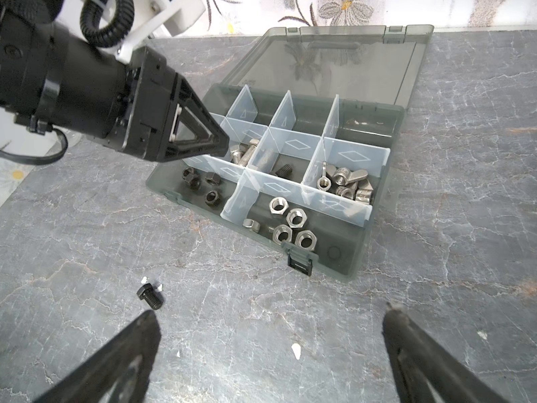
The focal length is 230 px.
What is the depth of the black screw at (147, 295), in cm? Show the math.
Real span ≈ 3.4 cm
Edges: (141, 286), (157, 309)
Span in pixels = √((157 − 141)² + (309 − 286)²) = 28 px
Depth = focal length × real span ÷ span in pixels = 230 × 3.4 ÷ 28 = 27.9 cm
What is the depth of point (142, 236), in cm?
35.0
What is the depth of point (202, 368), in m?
0.245
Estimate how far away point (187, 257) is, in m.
0.312
